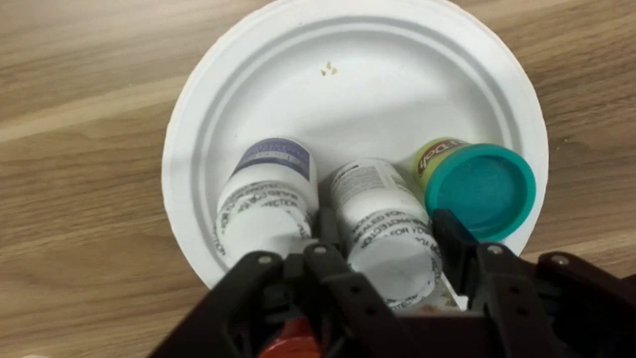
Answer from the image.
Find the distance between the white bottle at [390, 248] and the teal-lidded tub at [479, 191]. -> The actual distance between the white bottle at [390, 248] and the teal-lidded tub at [479, 191] is close to 0.066 m.
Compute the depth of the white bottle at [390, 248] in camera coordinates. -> The depth of the white bottle at [390, 248] is 0.142 m.
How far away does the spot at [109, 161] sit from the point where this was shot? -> The range from the camera to the spot at [109, 161] is 0.219 m.
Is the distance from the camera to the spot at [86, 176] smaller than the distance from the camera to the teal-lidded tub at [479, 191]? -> no
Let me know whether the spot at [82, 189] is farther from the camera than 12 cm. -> yes
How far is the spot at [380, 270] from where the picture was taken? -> The spot at [380, 270] has a depth from the camera of 0.145 m.
